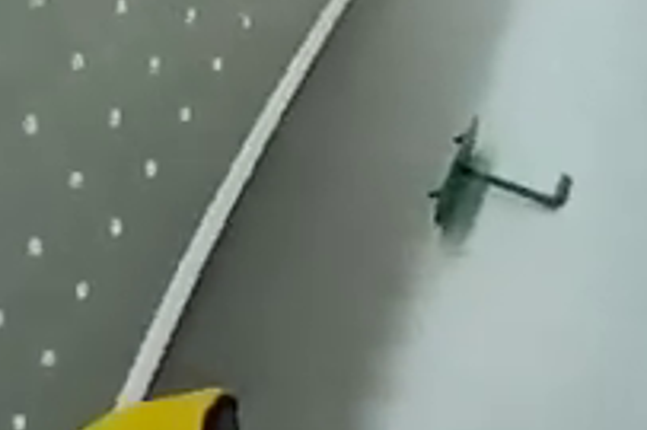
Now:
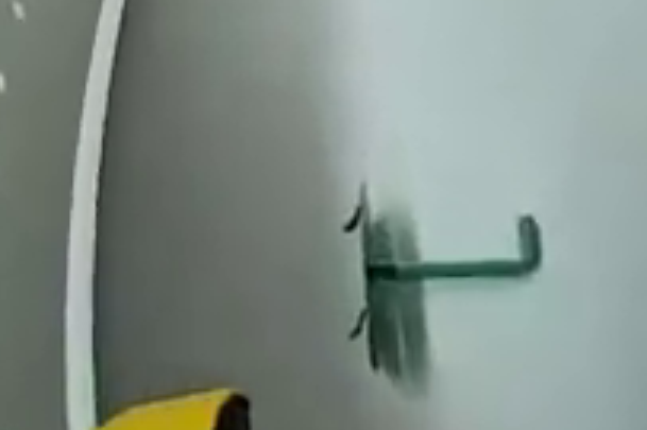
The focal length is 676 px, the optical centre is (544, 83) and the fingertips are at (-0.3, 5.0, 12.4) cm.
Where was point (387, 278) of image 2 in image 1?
[465, 175]
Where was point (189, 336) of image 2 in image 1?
[310, 206]
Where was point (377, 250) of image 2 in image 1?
[467, 159]
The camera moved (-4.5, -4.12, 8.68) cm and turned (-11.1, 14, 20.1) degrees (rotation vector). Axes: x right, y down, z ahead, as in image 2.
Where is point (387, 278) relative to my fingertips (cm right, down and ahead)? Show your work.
In image 1: (465, 175)
Lens distortion: small
Corrected for the turn = (465, 175) rotated by (11.1, -14, -20.1) degrees = (310, 99)
Disparity in y = 99 − 278 = -179 px
Pixels from centre = 99 − 83 = 16 px
Depth = (focal length × move down − pixels from centre × move ahead) / disparity = (676 × (-4.12) − 16 × 8.68) / (-179) = (-2785.12 − 138.88) / (-179) = -2924 / (-179) = 16.3 cm
Right of the camera ≈ -4.0 cm
Down from the camera ≈ 5.0 cm
From the fingertips = (right, down, depth) − fingertips = (-4.0, 5.0, 16.3) − (-0.3, 5.0, 12.4) = (-3.7, 0.0, 3.9) cm
Would closing now pinch that exact spot? no
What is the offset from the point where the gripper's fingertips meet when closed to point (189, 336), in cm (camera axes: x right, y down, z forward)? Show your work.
In image 1: (310, 206)
Lens distortion: too large to triangulate
Depth by eye ≈ 15.4 cm
Right of the camera ≈ -9.5 cm
Down from the camera ≈ 6.8 cm
From the fingertips = (right, down, depth) − fingertips = (-9.5, 6.8, 15.4) − (-0.3, 5.0, 12.4) = (-9.2, 1.8, 3.0) cm
Would closing now pinch that exact spot? no
